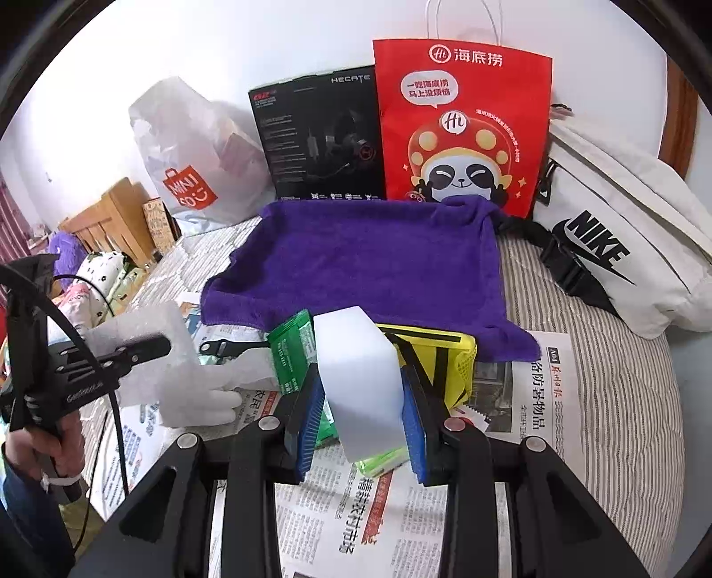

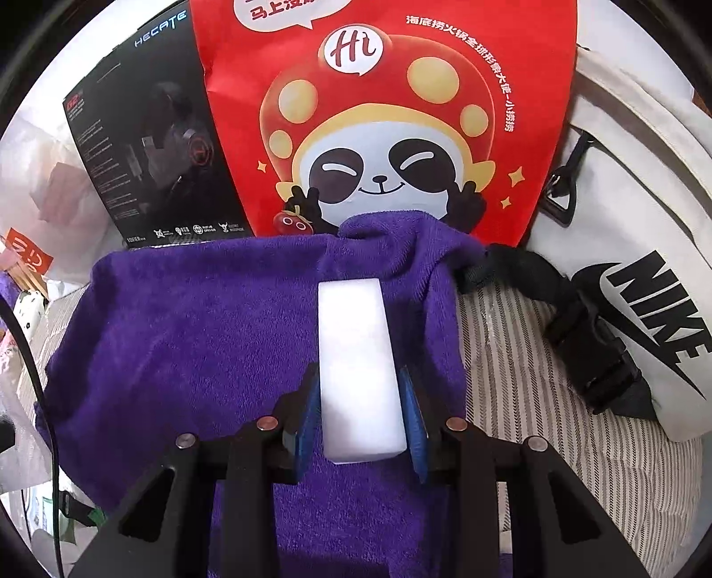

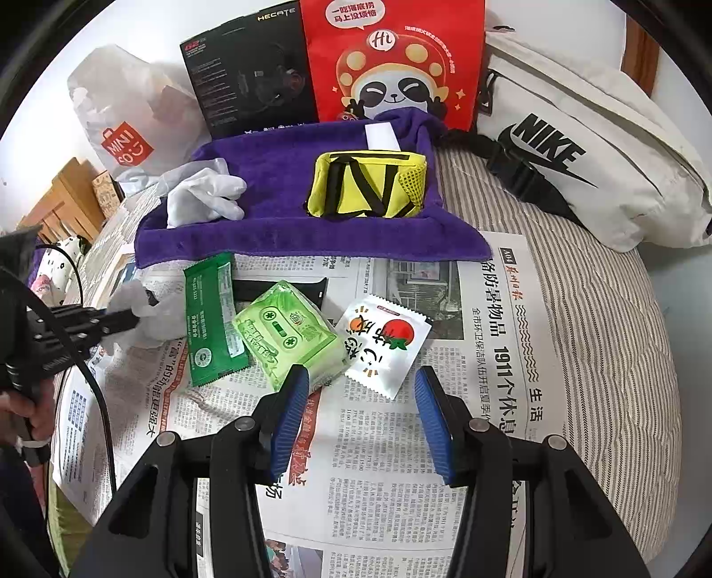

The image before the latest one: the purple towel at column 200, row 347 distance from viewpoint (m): 0.171
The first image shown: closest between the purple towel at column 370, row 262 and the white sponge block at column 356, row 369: white sponge block
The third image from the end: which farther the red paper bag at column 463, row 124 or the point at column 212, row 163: point at column 212, row 163
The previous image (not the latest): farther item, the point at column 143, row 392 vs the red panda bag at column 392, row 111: point at column 143, row 392
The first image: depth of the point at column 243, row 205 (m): 0.453
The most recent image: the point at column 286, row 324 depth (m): 0.181
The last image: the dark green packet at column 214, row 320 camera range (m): 0.211
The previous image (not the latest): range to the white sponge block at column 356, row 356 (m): 0.109
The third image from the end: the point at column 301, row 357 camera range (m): 0.245
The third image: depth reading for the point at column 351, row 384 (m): 0.180
